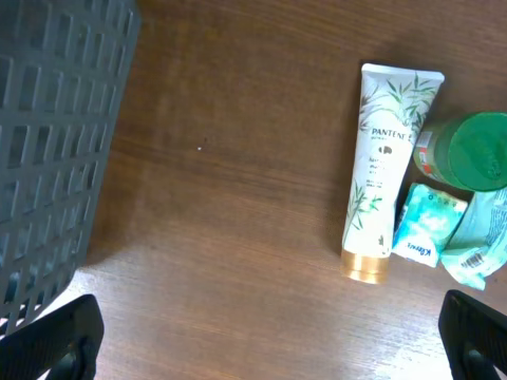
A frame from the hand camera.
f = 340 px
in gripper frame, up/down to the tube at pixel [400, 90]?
I'd say 1.5 cm up.
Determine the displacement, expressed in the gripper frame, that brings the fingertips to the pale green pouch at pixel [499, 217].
Move 22.4 cm right, 10.1 cm down and 22.1 cm forward.
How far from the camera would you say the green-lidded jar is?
Somewhere near 27.4 cm.
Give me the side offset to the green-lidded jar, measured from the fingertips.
Probably 16.1 cm right.
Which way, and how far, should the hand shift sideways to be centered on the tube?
I'd say 12.1 cm right.
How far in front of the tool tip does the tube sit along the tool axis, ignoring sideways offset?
Around 26.5 cm forward.
